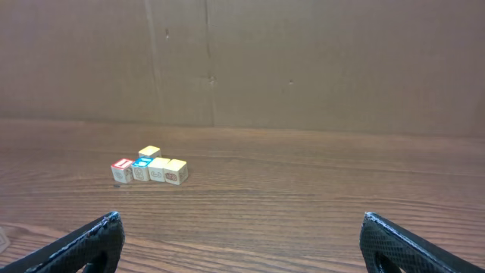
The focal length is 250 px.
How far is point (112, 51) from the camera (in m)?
0.619
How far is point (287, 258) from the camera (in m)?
0.291
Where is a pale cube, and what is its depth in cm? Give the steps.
Location: (150, 152)
Opposite edges: (139, 152), (160, 152)
Apparent size = 160 - 139 = 21 px
True size ≈ 4.0 cm
Distance = focal length * true size / apparent size = 250 * 4.0 / 21 = 47.6 cm
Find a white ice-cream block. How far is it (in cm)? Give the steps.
Location: (122, 167)
Opposite edges: (122, 158), (122, 182)
Apparent size = 182 - 158 = 24 px
True size ≈ 4.2 cm
Distance = focal length * true size / apparent size = 250 * 4.2 / 24 = 43.8 cm
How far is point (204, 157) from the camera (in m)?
0.511
